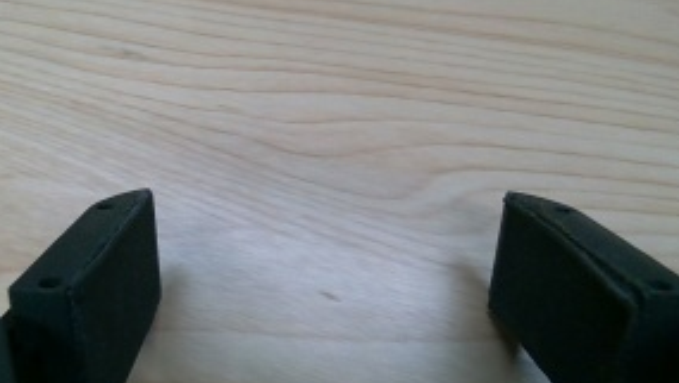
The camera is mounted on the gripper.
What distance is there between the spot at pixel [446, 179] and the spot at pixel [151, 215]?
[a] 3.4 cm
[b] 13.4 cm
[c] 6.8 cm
[c] 6.8 cm

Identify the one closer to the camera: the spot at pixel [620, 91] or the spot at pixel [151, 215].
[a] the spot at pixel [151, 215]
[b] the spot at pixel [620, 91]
[a] the spot at pixel [151, 215]

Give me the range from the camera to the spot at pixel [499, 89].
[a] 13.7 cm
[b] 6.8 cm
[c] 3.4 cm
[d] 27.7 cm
[a] 13.7 cm

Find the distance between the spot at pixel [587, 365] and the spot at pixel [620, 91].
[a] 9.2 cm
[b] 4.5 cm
[a] 9.2 cm

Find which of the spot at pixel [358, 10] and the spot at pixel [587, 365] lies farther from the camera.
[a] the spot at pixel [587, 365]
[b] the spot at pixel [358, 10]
[b] the spot at pixel [358, 10]

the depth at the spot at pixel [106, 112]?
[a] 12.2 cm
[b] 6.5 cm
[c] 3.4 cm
[a] 12.2 cm

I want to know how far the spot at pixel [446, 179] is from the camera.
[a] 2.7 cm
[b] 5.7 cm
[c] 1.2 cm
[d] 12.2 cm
[d] 12.2 cm

